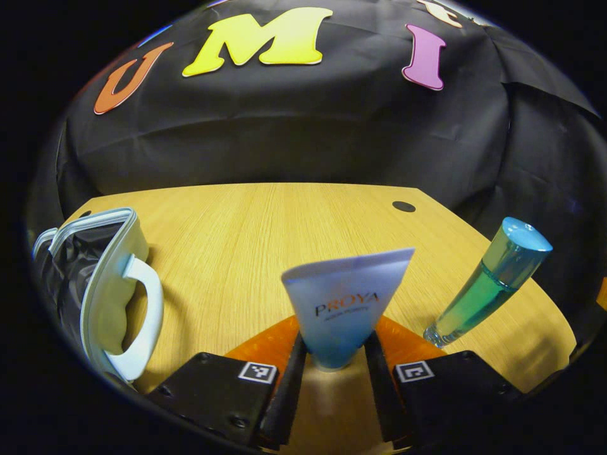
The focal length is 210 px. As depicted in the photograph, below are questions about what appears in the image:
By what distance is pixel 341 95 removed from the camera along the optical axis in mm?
369

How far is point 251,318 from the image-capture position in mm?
158

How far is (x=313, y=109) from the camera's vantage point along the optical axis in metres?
0.39

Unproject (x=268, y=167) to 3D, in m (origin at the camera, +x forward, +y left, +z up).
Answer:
(0.466, 0.089, 0.164)

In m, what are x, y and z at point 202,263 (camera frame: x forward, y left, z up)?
(0.219, 0.124, -0.047)

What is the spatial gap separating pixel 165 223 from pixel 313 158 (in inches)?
14.28

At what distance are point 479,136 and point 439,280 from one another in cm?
53.3

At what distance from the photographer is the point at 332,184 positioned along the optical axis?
0.49 meters

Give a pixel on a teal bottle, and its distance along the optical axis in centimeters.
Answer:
(484,285), 8.3 centimeters

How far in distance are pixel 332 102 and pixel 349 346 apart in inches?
19.50

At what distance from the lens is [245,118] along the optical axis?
385 mm

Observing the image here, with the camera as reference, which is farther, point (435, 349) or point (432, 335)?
point (432, 335)

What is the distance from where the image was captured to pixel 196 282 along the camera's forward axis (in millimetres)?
191

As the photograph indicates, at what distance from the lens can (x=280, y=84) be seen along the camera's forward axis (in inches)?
13.52

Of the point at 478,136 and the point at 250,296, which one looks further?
the point at 478,136

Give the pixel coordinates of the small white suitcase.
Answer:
[104, 278]

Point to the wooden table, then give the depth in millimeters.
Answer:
(251, 221), 312 millimeters

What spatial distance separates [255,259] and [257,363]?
0.17 meters

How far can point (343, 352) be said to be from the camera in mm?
97

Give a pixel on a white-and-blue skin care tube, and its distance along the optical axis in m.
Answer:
(344, 307), 0.077 m

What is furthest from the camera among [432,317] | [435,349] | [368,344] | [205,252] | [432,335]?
[205,252]
